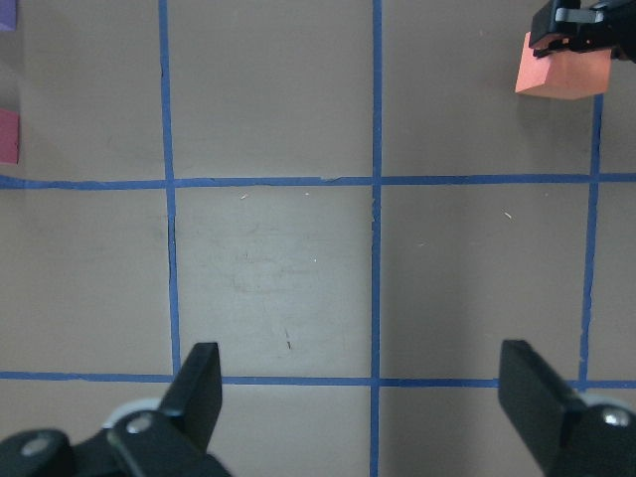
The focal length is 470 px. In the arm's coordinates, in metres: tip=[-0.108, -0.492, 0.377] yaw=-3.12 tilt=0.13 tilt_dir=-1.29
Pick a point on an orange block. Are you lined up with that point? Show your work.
Orange block: pixel (563, 75)
Where the gripper would land: (355, 243)
Error right in the image ≈ 0.196 m
Error up in the image ≈ 0.163 m
Image right, in the arm's axes = (cos(yaw), sin(yaw)) = (cos(-3.12), sin(-3.12)) = (-1.000, -0.022)
Image up, in the arm's axes = (-sin(yaw), cos(yaw)) = (0.022, -1.000)
Move = error right × image right + error up × image up = 0.196 × (-1.000, -0.022) + 0.163 × (0.022, -1.000) = (-0.192, -0.167) m
New position = tip + move = (-0.108, -0.492) + (-0.192, -0.167) = (-0.300, -0.659) m
Distance to move = √((-0.192)² + (-0.167)²) = 0.254 m
Lined up (within 0.02 m)? 0.254 ≥ 0.02, so no
